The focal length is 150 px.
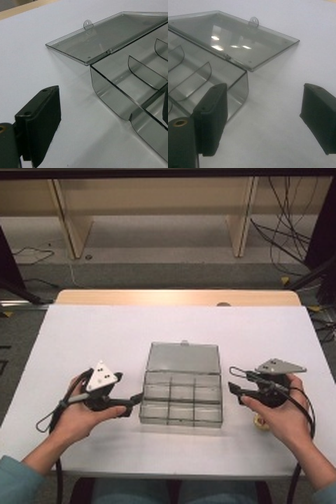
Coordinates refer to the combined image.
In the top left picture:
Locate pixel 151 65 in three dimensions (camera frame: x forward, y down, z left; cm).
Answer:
(21.0, -2.7, -9.8)

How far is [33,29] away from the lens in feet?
1.004

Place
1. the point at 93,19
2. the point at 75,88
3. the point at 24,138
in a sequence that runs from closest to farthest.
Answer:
1. the point at 24,138
2. the point at 75,88
3. the point at 93,19

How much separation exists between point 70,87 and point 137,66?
90 mm

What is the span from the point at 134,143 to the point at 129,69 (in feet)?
0.328

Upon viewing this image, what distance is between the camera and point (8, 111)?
0.609 feet

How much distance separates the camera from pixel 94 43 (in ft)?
0.842

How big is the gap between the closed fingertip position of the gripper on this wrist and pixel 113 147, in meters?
0.064

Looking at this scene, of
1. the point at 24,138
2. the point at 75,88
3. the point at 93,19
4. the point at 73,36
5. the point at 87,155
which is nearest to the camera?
the point at 24,138

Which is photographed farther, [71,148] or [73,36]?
[73,36]

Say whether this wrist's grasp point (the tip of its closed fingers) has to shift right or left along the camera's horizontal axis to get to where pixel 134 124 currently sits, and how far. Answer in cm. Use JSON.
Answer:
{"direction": "right", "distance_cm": 2.8}

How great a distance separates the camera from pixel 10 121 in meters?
0.176

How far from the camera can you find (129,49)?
18.2cm

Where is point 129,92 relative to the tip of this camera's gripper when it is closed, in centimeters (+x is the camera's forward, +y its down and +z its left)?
(7.3, 0.2, -3.6)

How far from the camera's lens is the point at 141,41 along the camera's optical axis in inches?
7.44

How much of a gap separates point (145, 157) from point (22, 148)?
11.5cm

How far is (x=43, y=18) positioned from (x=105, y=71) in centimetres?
22.3

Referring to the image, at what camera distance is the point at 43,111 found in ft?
0.240

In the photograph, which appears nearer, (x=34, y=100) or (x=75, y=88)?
(x=34, y=100)

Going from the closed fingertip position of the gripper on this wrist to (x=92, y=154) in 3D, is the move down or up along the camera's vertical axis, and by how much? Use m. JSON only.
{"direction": "down", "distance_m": 0.059}

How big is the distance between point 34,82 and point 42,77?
1.2 cm

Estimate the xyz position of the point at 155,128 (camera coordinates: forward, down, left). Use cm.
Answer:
(11.7, 3.6, -5.8)

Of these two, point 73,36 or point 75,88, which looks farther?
point 73,36

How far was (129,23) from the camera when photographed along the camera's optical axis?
293mm

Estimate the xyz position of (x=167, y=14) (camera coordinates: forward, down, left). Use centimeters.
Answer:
(30.8, -15.0, -17.9)

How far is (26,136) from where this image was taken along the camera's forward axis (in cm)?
6.7

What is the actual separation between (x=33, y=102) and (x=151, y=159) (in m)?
0.120
